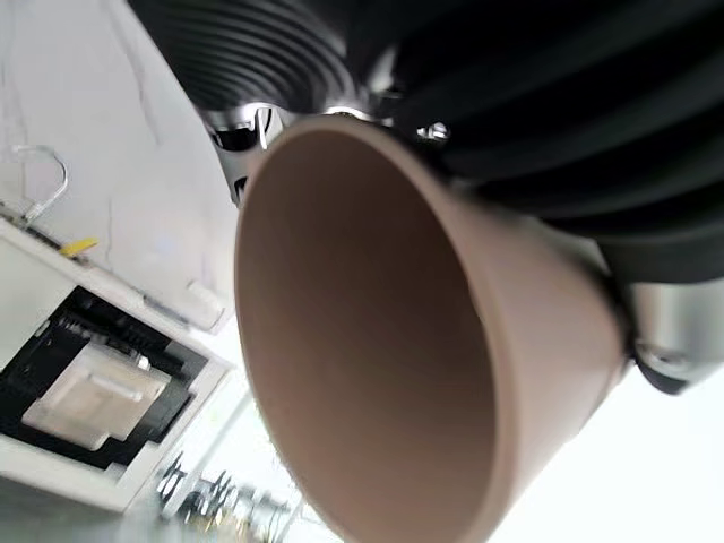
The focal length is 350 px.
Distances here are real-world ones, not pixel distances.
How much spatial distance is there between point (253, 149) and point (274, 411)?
4.50 inches

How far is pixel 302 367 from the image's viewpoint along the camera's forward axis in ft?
0.429

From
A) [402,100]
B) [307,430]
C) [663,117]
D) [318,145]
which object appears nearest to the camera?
[663,117]

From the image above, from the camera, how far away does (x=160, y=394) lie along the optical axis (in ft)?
4.221

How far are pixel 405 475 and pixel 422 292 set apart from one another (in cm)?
6.6

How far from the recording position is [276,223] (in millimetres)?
115

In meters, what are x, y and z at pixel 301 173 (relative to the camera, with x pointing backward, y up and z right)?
(-0.098, 0.033, -0.019)

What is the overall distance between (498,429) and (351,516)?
0.056 metres

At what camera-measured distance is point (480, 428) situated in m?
0.105

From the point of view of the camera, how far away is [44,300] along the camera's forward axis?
1227 mm

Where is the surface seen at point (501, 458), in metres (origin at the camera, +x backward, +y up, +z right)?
(-0.061, -0.029, 0.023)

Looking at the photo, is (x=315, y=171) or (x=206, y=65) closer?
(x=206, y=65)

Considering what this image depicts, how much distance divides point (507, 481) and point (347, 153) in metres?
0.081

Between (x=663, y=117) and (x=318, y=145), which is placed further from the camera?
(x=318, y=145)

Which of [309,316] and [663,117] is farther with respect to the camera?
[309,316]

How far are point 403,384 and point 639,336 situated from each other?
74 mm

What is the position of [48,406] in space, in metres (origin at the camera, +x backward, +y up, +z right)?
(-1.121, -0.362, -1.017)

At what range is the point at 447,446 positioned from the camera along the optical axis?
107 mm

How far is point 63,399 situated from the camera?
3.705ft

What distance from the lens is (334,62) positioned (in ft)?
0.264

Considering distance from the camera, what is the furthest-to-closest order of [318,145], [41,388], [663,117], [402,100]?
1. [41,388]
2. [318,145]
3. [402,100]
4. [663,117]

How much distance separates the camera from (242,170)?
0.200 metres

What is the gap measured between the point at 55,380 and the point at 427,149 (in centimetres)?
147.6
